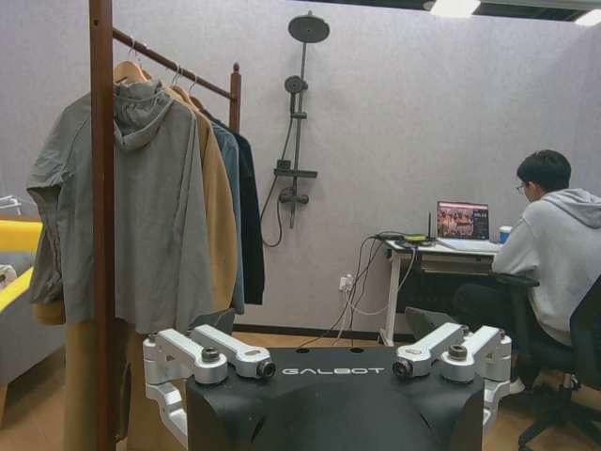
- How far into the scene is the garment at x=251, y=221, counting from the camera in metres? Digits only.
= 1.32
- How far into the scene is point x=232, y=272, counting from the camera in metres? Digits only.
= 1.12
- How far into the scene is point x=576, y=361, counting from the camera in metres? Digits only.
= 1.37
